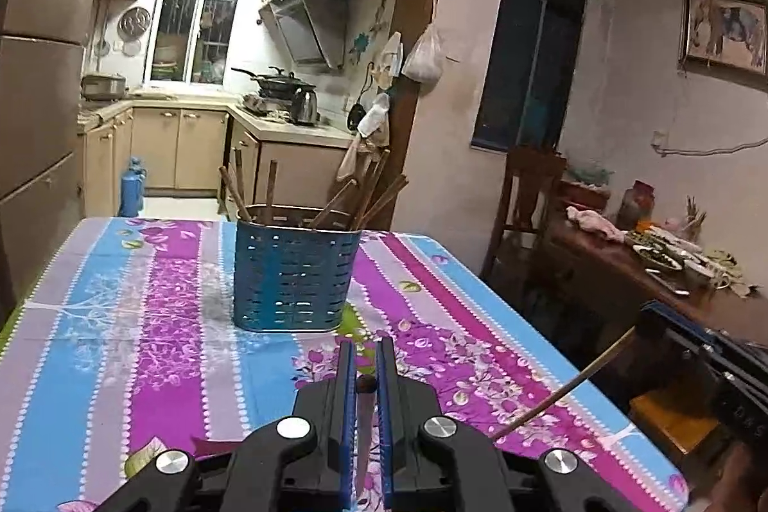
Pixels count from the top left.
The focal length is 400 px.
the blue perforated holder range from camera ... 46.8 centimetres.
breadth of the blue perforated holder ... 14.5 centimetres.
